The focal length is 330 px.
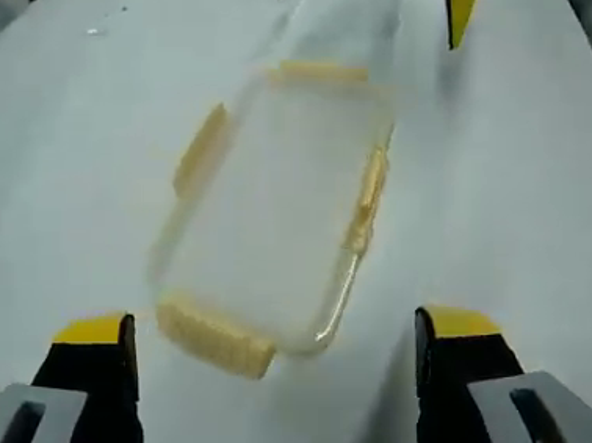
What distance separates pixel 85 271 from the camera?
0.622 feet

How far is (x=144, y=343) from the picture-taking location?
0.166 metres

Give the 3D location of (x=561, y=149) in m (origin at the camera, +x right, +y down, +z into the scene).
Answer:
(0.191, -0.040, 0.177)

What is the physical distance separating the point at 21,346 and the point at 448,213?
0.983ft

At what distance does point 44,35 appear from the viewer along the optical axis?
0.390 metres

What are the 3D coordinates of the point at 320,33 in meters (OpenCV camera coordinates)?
(0.023, -0.162, 0.257)

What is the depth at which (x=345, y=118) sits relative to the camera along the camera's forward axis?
212 mm

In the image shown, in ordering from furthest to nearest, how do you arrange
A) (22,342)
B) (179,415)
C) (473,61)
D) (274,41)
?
1. (274,41)
2. (473,61)
3. (22,342)
4. (179,415)

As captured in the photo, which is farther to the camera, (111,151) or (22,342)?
(111,151)

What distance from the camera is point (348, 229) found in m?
0.181

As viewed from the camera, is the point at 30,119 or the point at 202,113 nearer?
the point at 202,113

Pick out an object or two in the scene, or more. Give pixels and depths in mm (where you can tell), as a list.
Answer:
- clear plastic food container [277,207]
- white table [64,129]: 256 mm

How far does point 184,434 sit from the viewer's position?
14.3 cm

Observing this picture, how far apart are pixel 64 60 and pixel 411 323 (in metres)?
0.472

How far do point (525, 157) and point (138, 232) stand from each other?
0.258 meters

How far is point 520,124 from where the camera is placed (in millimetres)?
191

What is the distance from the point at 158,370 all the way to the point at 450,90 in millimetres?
262

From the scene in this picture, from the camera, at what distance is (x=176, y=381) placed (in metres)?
0.156
